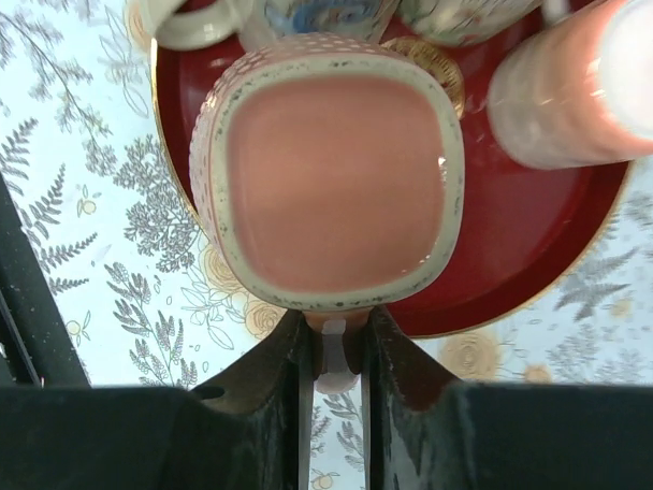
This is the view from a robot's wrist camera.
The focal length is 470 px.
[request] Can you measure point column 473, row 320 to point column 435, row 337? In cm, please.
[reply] ~2.8 centimeters
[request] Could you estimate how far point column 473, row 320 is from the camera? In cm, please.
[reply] 29.1 centimeters, roughly.
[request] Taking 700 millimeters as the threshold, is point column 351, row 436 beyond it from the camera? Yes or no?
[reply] no
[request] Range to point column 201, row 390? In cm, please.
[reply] About 7.1 centimeters from the camera.
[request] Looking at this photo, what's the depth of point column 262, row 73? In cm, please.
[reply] Depth: 8.4 centimeters.
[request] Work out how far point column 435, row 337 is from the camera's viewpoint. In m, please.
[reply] Roughly 0.286 meters from the viewpoint.
